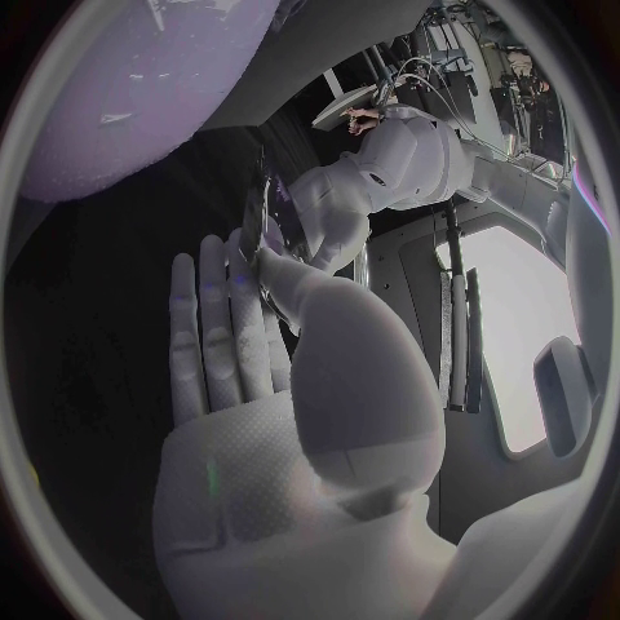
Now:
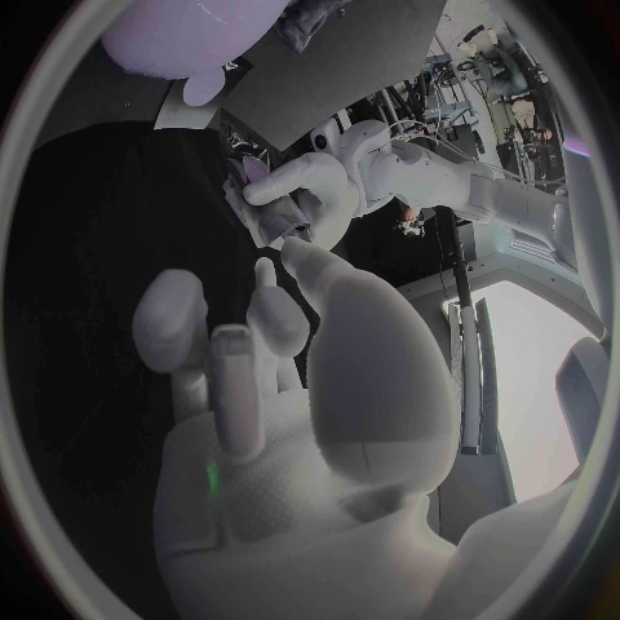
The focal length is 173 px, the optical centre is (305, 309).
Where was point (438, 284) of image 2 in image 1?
[430, 228]
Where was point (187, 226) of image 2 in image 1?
[175, 230]
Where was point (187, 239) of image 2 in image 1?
[178, 244]
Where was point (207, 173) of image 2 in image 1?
[184, 164]
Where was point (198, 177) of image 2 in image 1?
[175, 172]
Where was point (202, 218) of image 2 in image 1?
[188, 216]
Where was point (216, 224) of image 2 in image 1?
[203, 216]
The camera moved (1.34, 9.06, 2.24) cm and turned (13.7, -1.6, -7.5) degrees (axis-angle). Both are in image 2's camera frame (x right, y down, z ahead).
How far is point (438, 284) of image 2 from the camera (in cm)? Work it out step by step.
In image 1: (430, 228)
Lens distortion: too large to triangulate
Estimated depth ≈ 219.3 cm
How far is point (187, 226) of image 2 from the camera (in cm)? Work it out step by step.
In image 1: (175, 230)
Lens distortion: too large to triangulate
Estimated depth ≈ 54.2 cm
